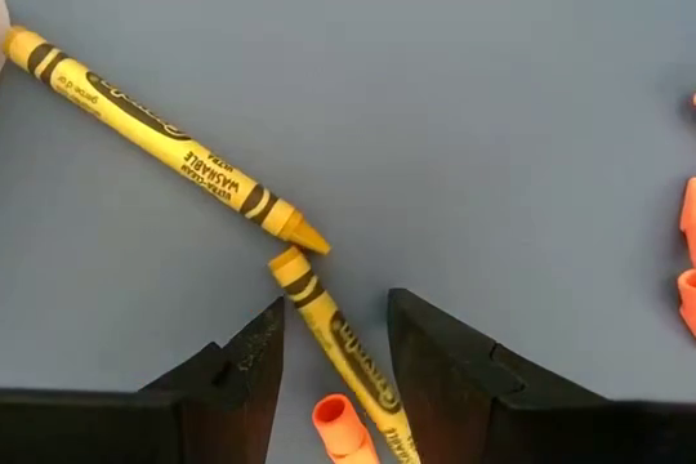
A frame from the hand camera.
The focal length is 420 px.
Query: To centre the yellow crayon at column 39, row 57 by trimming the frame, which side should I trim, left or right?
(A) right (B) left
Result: A
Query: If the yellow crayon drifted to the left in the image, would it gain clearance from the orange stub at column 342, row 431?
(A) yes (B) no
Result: A
